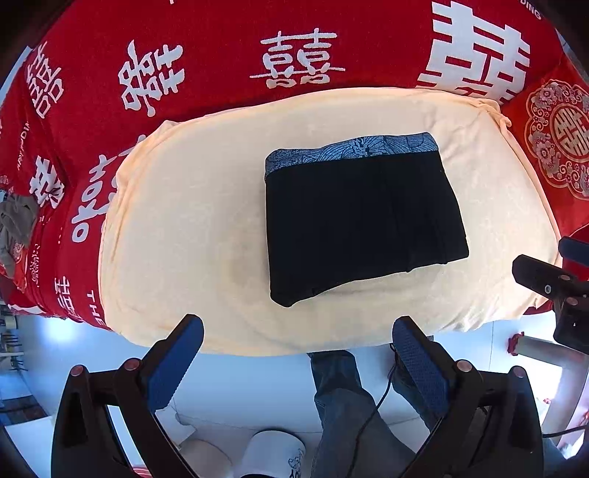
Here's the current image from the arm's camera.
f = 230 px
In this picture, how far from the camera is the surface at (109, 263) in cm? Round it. From the viewpoint of this photo, the surface at (109, 263) is 40 centimeters away.
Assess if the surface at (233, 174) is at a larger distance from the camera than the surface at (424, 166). yes
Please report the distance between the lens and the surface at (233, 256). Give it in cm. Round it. In camera coordinates, the surface at (233, 256) has a depth of 38 centimeters.
